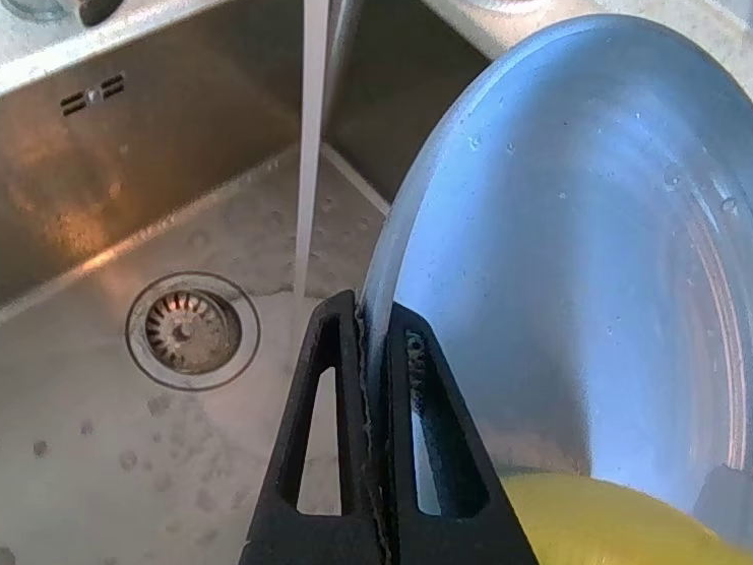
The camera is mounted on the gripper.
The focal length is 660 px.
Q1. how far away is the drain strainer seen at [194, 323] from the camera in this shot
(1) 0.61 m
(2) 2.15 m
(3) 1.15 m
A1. 1

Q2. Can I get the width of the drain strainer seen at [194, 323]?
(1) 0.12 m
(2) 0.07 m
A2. 1

